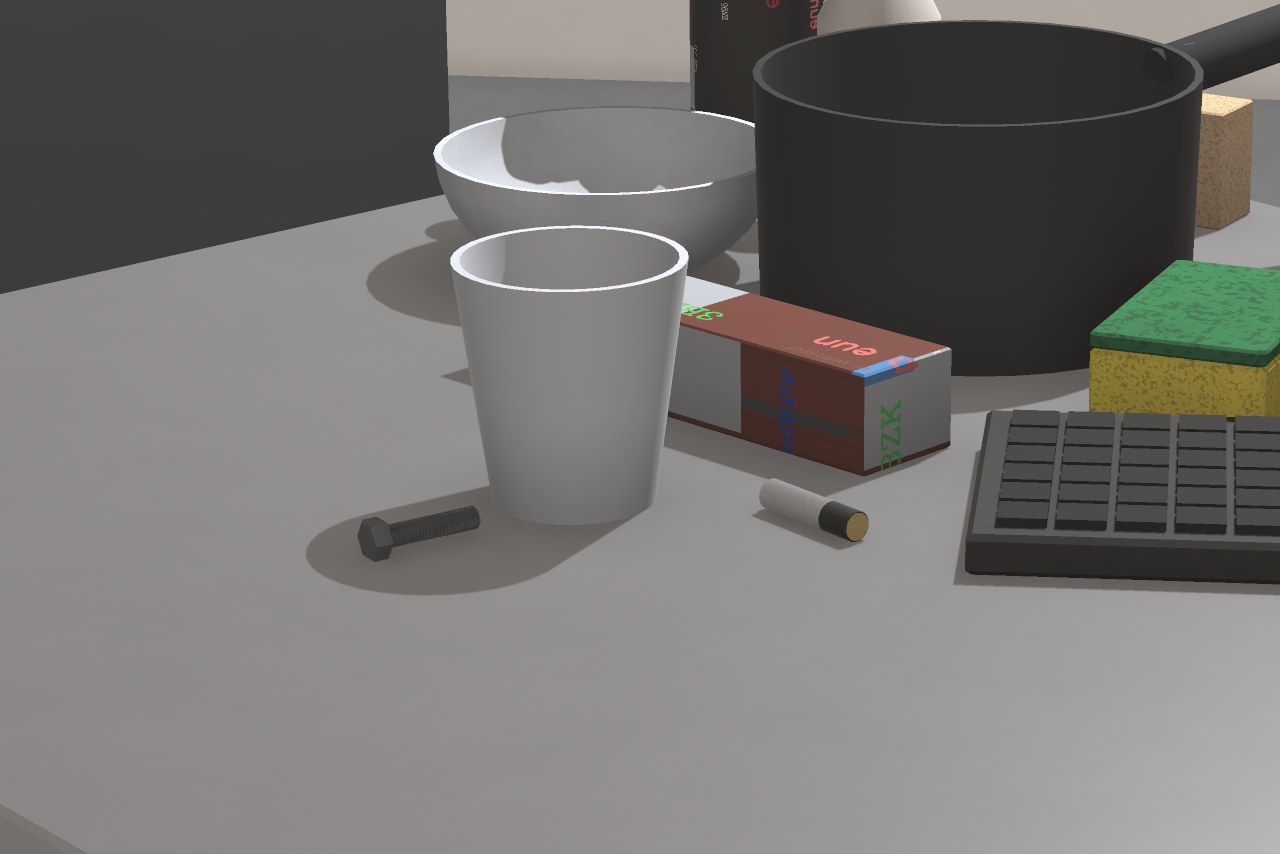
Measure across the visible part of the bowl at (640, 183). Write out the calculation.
Actual size ≈ 13.2 cm
Edges: (433, 154), (756, 200)
Apparent size = √((756 - 433)² + (200 - 154)²) = 326 px
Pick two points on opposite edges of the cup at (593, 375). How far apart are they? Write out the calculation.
Actual size ≈ 6.7 cm
Edges: (470, 375), (672, 375)
Apparent size = 672 - 470 = 202 px
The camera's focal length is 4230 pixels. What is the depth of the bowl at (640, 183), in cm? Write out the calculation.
Distance = focal length × actual size / apparent size = 4230 × 13.2 / 326 = 171.3 cm
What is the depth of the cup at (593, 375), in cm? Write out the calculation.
Distance = focal length × actual size / apparent size = 4230 × 6.7 / 202 = 140.3 cm
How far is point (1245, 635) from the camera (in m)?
1.301
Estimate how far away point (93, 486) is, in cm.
144.9
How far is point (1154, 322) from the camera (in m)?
1.489
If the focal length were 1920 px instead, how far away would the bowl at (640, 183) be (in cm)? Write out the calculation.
Distance = focal length × actual size / apparent size = 1920 × 13.2 / 326 = 77.7 cm
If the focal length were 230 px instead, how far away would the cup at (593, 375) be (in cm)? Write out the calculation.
Distance = focal length × actual size / apparent size = 230 × 6.7 / 202 = 7.6 cm
